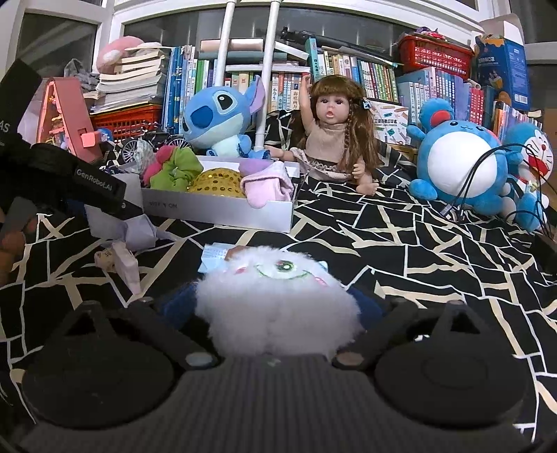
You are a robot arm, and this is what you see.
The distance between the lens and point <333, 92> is 0.439 metres.
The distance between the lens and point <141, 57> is 0.512 metres.
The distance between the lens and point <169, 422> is 0.037 metres.
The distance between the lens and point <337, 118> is 0.459 metres.
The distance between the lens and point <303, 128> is 0.539 metres.
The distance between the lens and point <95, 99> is 0.507 metres.
